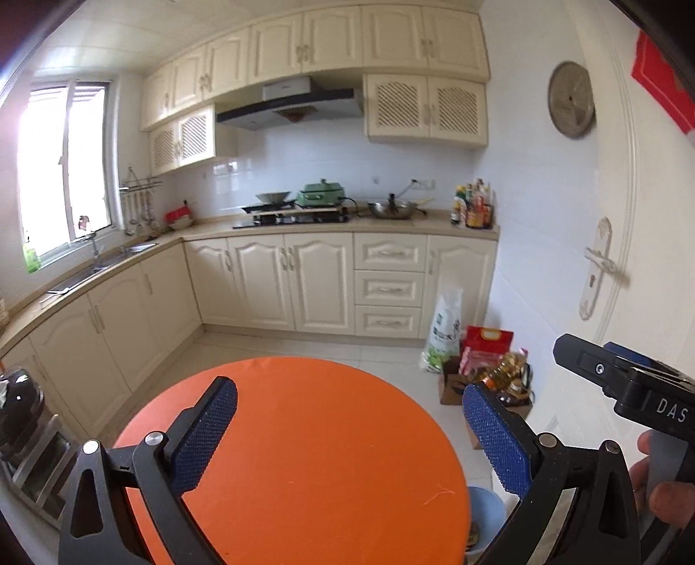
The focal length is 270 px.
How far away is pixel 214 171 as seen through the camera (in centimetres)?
213.5

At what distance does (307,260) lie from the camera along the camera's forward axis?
1.753m

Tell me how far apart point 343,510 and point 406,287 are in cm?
155.4

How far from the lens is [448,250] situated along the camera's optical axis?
5.140 feet

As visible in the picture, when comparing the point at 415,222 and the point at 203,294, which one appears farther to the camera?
the point at 203,294

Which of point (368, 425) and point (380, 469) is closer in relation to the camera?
point (380, 469)

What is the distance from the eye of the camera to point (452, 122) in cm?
142.9

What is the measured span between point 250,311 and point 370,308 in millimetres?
889

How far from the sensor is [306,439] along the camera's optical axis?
33.9 centimetres

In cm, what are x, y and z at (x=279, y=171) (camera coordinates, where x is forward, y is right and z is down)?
(206.9, -57.9, -111.6)

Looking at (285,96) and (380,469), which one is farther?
(285,96)

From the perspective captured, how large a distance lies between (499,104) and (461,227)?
0.847m

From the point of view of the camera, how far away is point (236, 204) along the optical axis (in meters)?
2.251

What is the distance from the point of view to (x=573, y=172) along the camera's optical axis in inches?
25.46

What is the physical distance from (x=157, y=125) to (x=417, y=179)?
2349mm

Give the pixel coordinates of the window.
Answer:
[64,166]

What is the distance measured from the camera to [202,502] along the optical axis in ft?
0.776

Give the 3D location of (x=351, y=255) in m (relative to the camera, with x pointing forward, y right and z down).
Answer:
(1.690, 0.007, -0.315)
